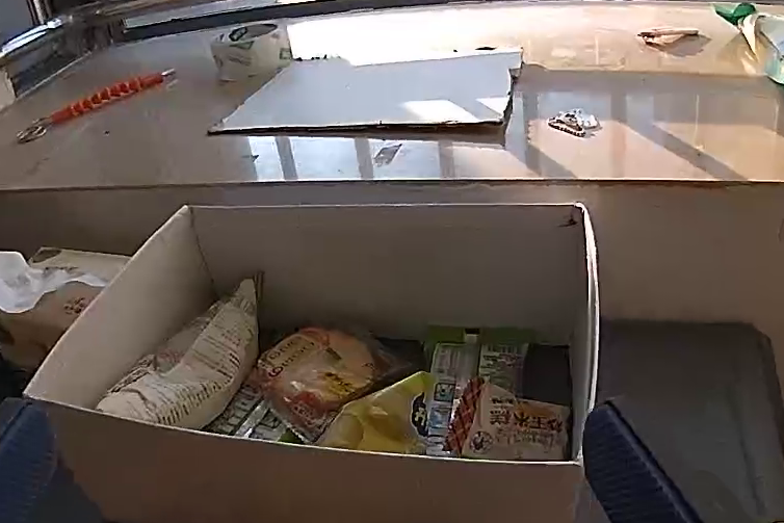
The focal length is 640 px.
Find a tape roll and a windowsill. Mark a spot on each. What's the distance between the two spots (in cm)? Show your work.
Tape roll: pixel (257, 48), depth ~ 72.4 cm
Windowsill: pixel (689, 114), depth ~ 46.1 cm
Difference across the image ~ 39.4 cm
Depth difference = 72.4 - 46.1 = 26.3 cm
Total distance = sqrt(difference across the image**2 + depth difference**2) = sqrt(39.4**2 + 26.3**2) = 47.4 cm
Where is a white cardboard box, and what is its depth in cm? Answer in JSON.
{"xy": [384, 269], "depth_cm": 44.4}
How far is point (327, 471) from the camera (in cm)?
26.0
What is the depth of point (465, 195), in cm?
42.9
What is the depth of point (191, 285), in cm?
47.7
